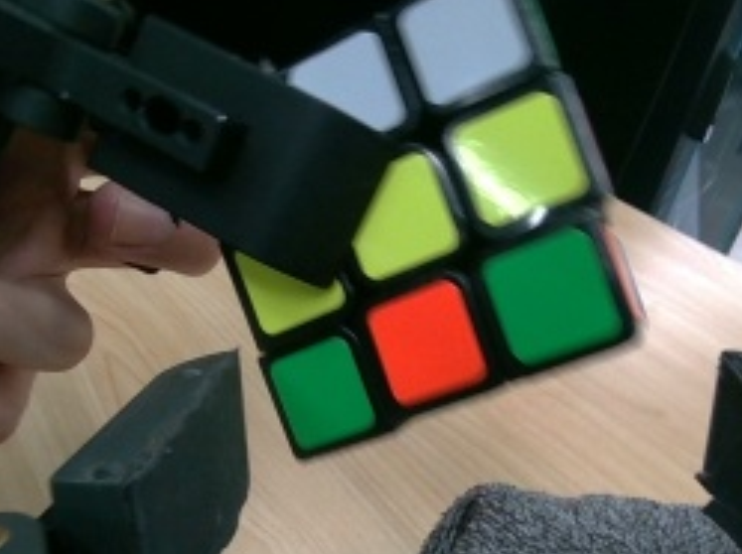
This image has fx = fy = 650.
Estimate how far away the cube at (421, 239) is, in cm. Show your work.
Actual size ~ 4.4 cm
Endpoints: (343, 36), (480, 392)
Size in the image = sqrt((480 - 343)**2 + (392 - 36)**2) = 381 px
Depth = focal length * actual size / size in the image = 650 * 4.4 / 381 = 7.5 cm
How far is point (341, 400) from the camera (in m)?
0.08
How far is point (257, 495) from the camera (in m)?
0.25
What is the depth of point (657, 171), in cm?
144.4
